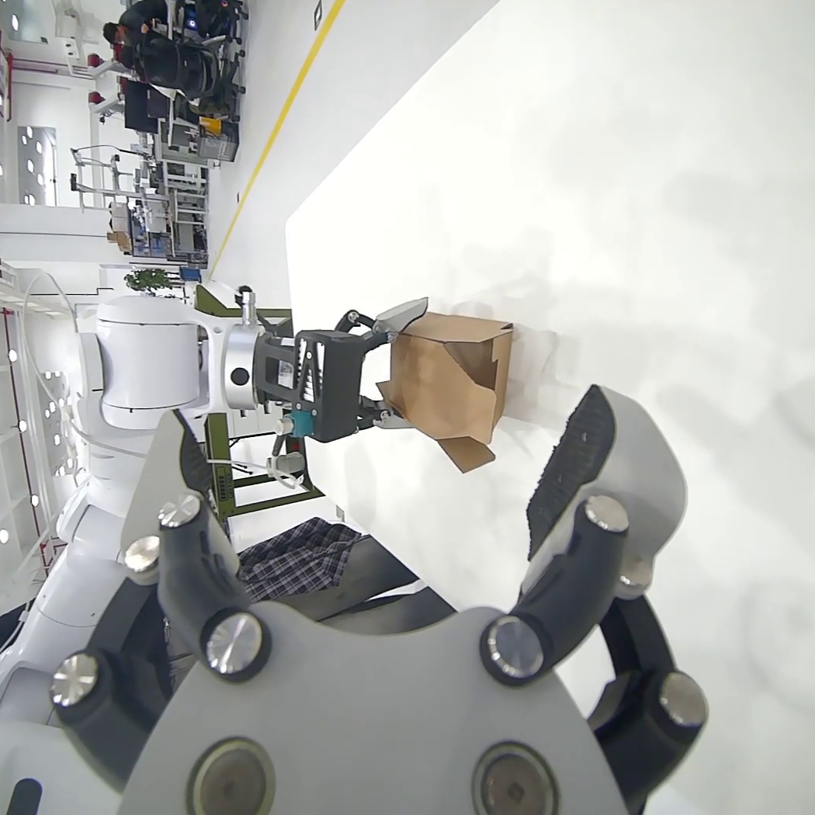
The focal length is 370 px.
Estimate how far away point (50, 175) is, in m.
4.847
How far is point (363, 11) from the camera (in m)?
1.586
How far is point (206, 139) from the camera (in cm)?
348.6
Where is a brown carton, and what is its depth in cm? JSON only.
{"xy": [449, 380], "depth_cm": 28.5}
